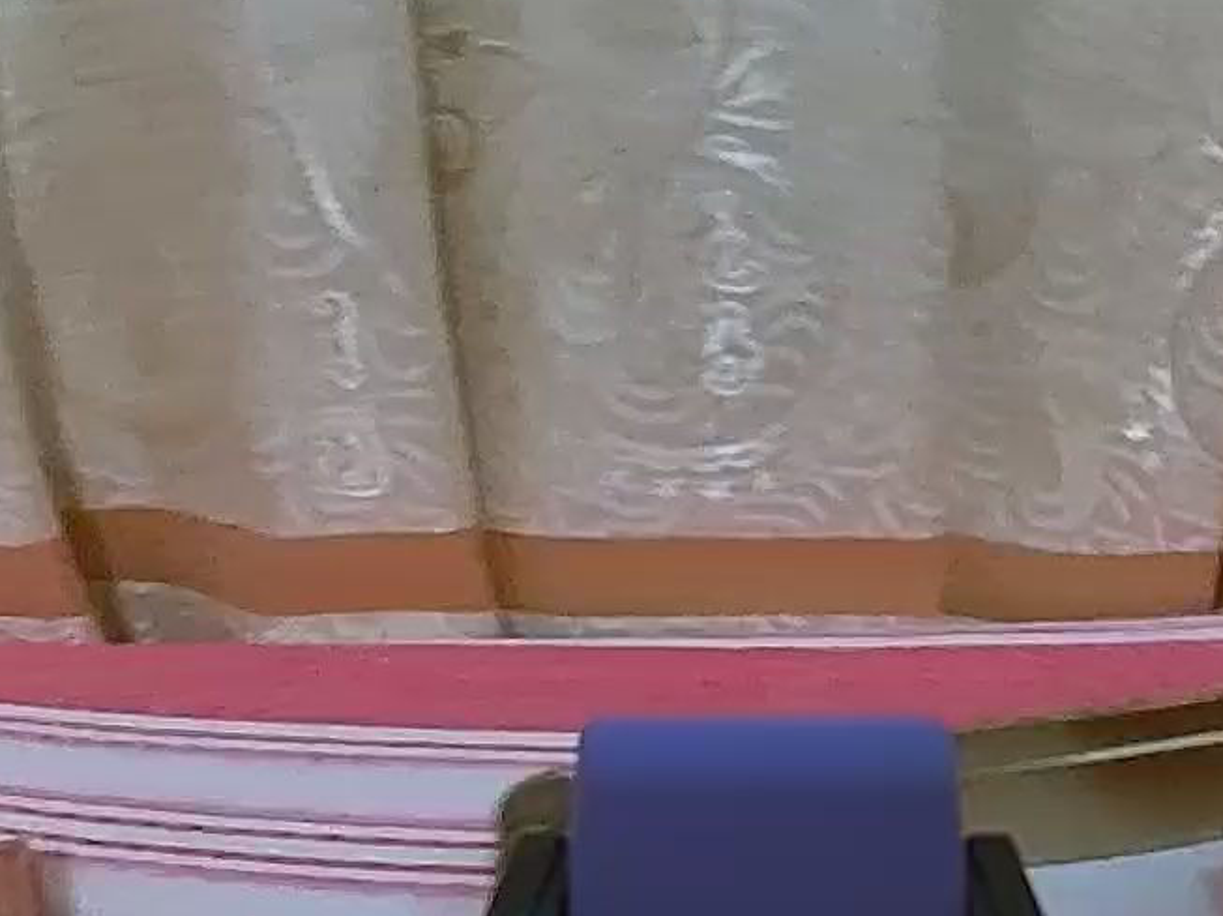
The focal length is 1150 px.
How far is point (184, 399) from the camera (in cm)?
34.4
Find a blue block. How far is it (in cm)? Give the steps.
Pixel: (768, 900)
Edge pixels: (570, 911), (965, 911)
Size in the image = 965 − 570 = 395 px
Real size ≈ 3.8 cm
Distance from the camera = focal length × real size ÷ size in the image = 1150 × 3.8 ÷ 395 = 11.1 cm
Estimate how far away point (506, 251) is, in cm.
34.0
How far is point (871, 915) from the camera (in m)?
0.105
